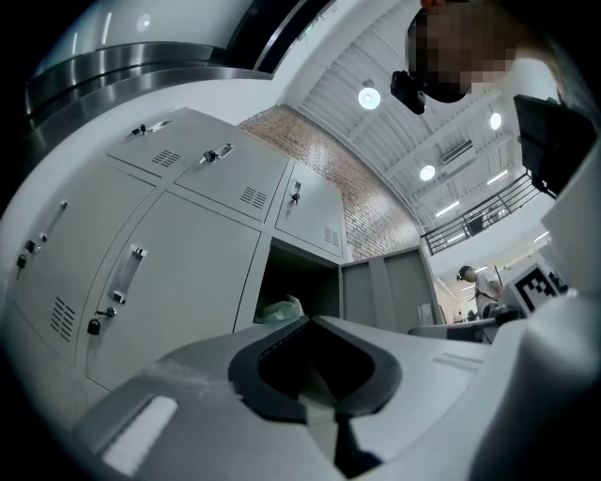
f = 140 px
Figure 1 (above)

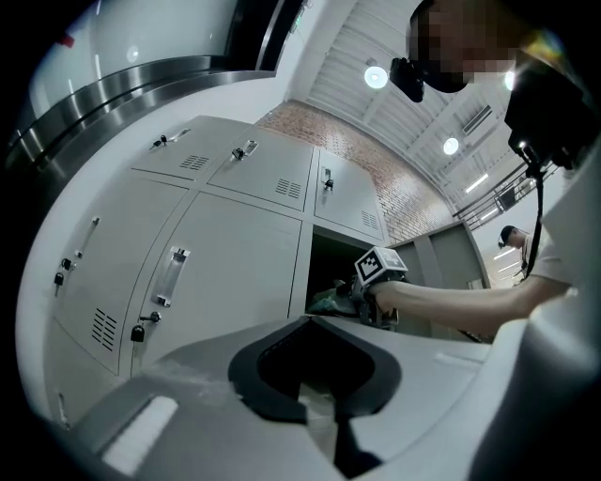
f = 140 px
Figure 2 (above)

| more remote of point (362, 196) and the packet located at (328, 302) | point (362, 196) |
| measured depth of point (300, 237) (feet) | 1.1 |
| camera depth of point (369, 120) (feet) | 9.1 |
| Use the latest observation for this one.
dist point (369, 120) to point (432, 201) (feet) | 8.3 |
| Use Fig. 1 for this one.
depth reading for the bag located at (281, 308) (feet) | 1.2 |
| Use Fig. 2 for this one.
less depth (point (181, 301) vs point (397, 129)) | point (181, 301) |
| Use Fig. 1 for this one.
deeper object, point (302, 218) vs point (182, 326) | point (302, 218) |
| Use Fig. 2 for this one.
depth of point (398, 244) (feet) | 1.2 |
